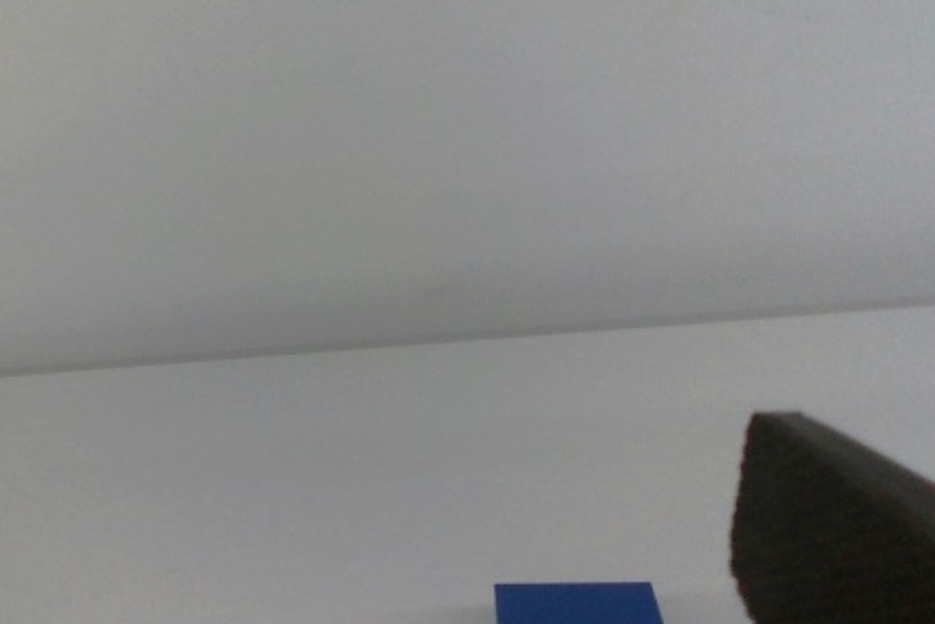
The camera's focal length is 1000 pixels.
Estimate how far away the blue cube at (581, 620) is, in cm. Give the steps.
True size ≈ 5.2 cm
Edges: (497, 620), (662, 620)
Size in the image = 662 − 497 = 165 px
Depth = focal length × true size / size in the image = 1000 × 5.2 / 165 = 31.5 cm
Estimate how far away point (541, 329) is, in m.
0.659
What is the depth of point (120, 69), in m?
0.590
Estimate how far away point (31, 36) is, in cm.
58.2
